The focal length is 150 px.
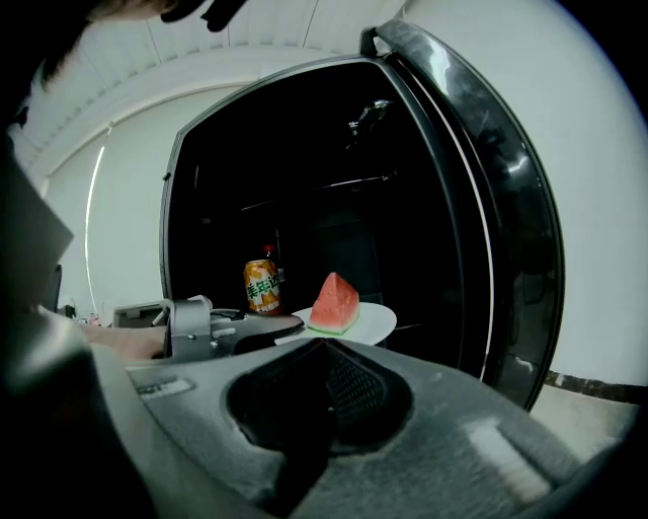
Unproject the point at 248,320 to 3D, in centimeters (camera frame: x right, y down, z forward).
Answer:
(-7.3, 5.7, 13.2)

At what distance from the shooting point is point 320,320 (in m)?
0.155

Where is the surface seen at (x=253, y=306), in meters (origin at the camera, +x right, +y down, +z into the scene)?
(-0.123, 0.078, 0.245)

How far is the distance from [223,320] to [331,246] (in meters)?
0.333

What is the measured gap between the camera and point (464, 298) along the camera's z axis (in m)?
0.092

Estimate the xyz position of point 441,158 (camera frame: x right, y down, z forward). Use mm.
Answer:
(95, -83, 93)

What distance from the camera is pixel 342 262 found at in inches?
16.28

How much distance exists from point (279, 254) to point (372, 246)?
10.42 inches

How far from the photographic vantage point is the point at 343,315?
0.500ft

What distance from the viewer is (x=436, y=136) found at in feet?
0.294

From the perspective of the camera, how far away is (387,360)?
69mm

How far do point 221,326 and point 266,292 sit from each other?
134 millimetres

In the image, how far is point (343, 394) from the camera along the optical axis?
0.265ft

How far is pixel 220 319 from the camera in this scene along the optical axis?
122 mm

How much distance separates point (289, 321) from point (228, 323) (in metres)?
0.062

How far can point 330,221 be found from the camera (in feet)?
1.381
